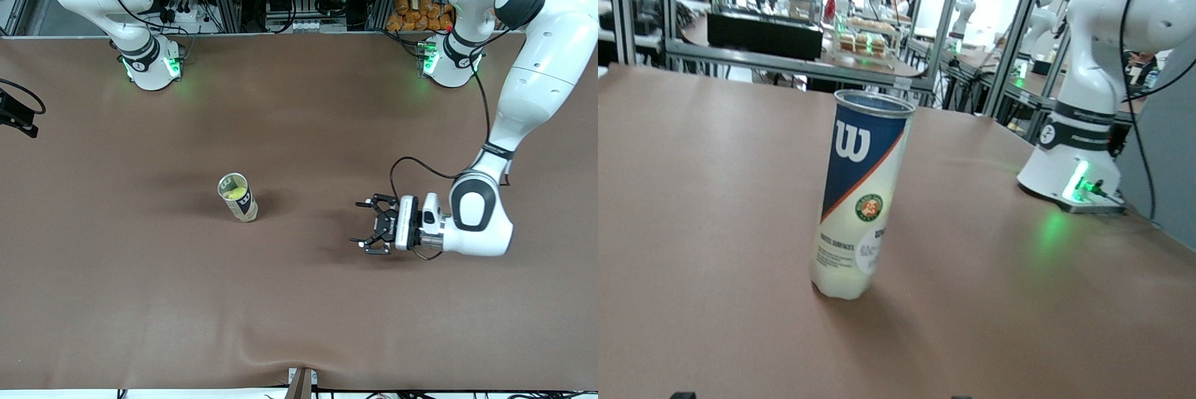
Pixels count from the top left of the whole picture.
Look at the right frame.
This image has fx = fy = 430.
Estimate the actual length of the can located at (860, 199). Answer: 214 mm
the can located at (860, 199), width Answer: 69 mm
